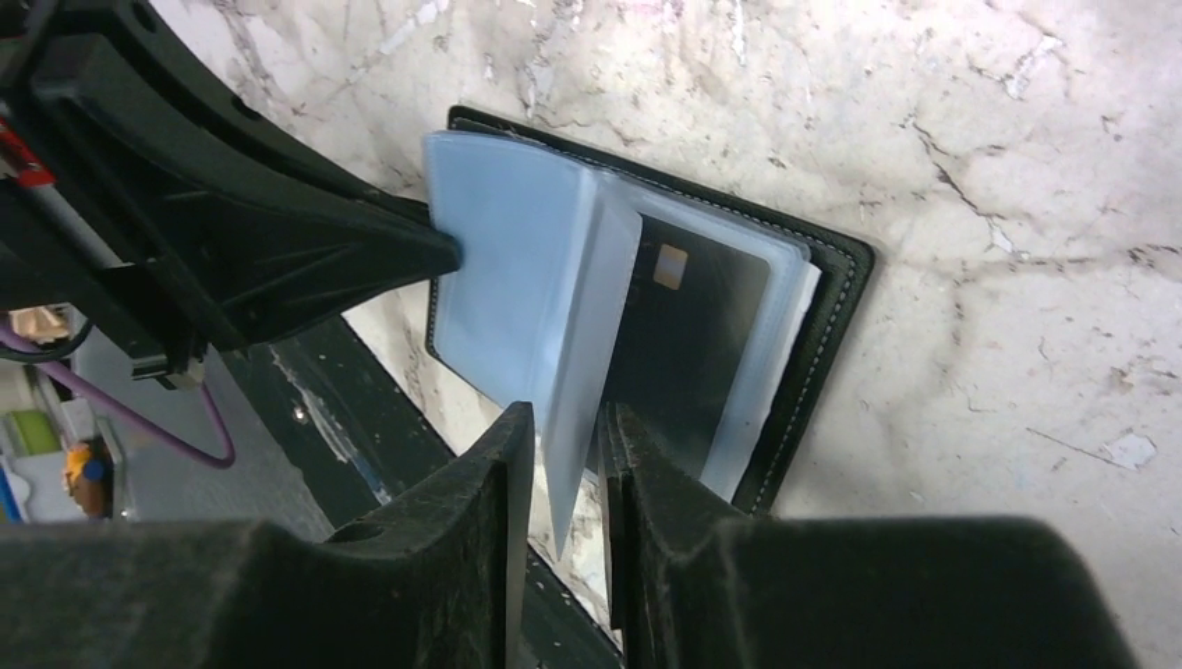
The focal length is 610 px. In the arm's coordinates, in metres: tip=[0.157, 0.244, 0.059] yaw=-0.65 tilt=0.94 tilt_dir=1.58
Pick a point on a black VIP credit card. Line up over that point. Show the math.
Black VIP credit card: pixel (700, 282)
Going straight down, the gripper lands at: (658, 380)
Gap right in the image: about 0.015 m
Gap up in the image: about 0.030 m
Image right, in the arm's axes = (cos(yaw), sin(yaw)) = (cos(-0.65), sin(-0.65)) = (0.796, -0.605)
Image up, in the arm's axes = (-sin(yaw), cos(yaw)) = (0.605, 0.796)
Move = gap right * image right + gap up * image up = 0.015 * (0.796, -0.605) + 0.030 * (0.605, 0.796) = (0.030, 0.015) m
Target = tip + move = (0.157, 0.244) + (0.030, 0.015) = (0.187, 0.259) m
Length of the move = sqrt(0.030^2 + 0.015^2) = 0.034 m
Already lined up (within 0.02 m)? 0.034 >= 0.02, so no
